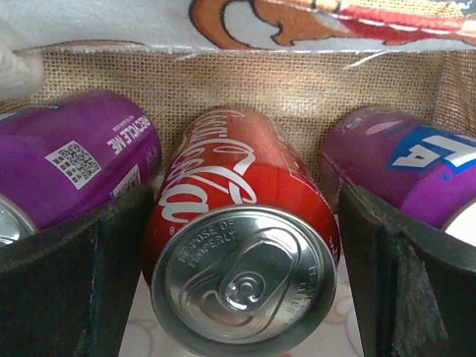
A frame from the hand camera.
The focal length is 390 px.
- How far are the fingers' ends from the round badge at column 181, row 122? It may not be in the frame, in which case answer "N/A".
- N/A
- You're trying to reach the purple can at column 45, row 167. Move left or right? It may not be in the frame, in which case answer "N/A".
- Left.
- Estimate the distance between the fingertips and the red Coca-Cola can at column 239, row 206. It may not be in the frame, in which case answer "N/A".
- ~4.5 cm.
